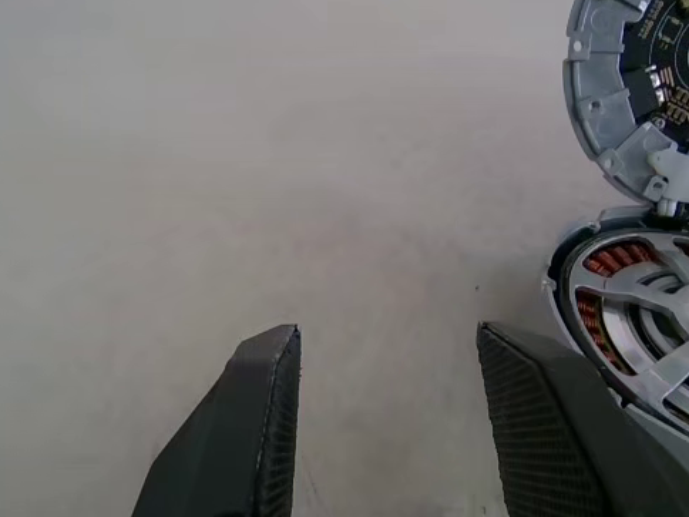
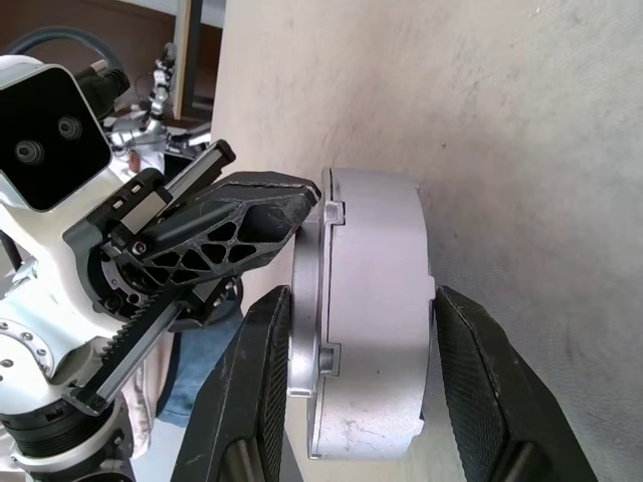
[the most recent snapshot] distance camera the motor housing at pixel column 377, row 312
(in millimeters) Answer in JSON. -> {"result_mm": 86}
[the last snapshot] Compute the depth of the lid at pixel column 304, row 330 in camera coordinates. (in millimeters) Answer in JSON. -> {"result_mm": 97}
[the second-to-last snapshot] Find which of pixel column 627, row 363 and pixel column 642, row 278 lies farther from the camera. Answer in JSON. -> {"result": "pixel column 642, row 278"}
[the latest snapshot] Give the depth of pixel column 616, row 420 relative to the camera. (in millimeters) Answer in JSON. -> {"result_mm": 81}
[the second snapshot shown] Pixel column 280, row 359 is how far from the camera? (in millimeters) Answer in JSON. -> {"result_mm": 79}
